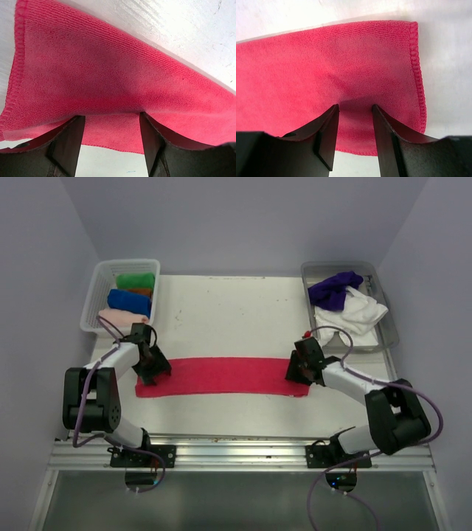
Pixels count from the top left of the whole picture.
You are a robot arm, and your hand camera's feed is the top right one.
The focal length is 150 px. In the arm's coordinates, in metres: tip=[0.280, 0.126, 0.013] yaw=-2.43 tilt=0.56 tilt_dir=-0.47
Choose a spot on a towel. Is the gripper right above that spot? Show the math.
Towel: at (328, 62)
Going straight down, the gripper lands at: (356, 107)
Gap right in the image ≈ -0.025 m
Gap up in the image ≈ 0.046 m
Image right, in the arm's axes = (cos(yaw), sin(yaw)) = (cos(-2.43), sin(-2.43)) = (-0.757, -0.653)
Image up, in the arm's axes = (-sin(yaw), cos(yaw)) = (0.653, -0.757)
Move = gap right * image right + gap up * image up = -0.025 * (-0.757, -0.653) + 0.046 * (0.653, -0.757) = (0.049, -0.018) m
Target = tip + move = (0.280, 0.126) + (0.049, -0.018) = (0.329, 0.108) m
Distance to move = sqrt(0.049^2 + (-0.018)^2) = 0.052 m
Lined up (within 0.02 m)? 0.052 >= 0.02, so no
